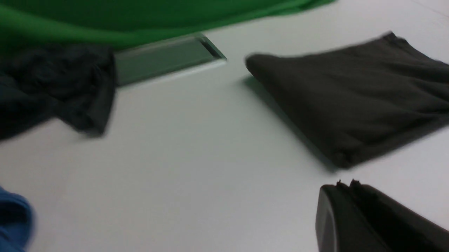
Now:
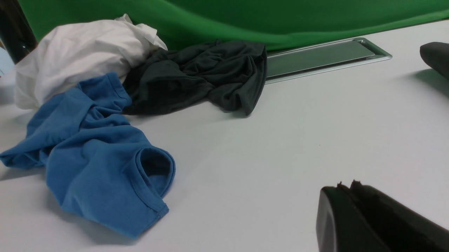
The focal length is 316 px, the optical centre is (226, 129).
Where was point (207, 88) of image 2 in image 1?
[53, 105]
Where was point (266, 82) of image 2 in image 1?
[117, 90]
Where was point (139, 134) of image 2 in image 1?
out of view
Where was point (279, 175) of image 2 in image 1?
[137, 197]
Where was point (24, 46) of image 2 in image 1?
out of view
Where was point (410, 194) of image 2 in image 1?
[236, 199]
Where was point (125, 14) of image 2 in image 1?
out of view
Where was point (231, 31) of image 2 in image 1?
[72, 33]
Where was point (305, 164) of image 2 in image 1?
[159, 182]
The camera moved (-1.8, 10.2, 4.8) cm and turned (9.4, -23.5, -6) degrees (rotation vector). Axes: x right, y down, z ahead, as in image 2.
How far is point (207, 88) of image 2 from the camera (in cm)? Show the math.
Match in image 1: (53, 105)
Lens distortion: small
Corrected for the turn = (53, 105) rotated by (-9.4, 23.5, 6) degrees = (198, 148)
Shift in y = 148 - 88 = 60 px
Pixels from centre = 148 - 129 = 19 px
Depth = (focal length * move down - pixels from centre * move ahead) / shift = (316 * 10.2 - 19 * 4.8) / 60 = (3223.2 - 91.2) / 60 = 3132 / 60 = 52.2 cm
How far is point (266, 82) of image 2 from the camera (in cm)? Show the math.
Match in image 1: (117, 90)
Lens distortion: small
Corrected for the turn = (117, 90) rotated by (-9.4, 23.5, 6) degrees = (253, 139)
Shift in y = 139 - 82 = 57 px
Pixels from centre = 139 - 129 = 10 px
Depth = (focal length * move down - pixels from centre * move ahead) / shift = (316 * 10.2 - 10 * 4.8) / 57 = (3223.2 - 48) / 57 = 3175.2 / 57 = 55.7 cm
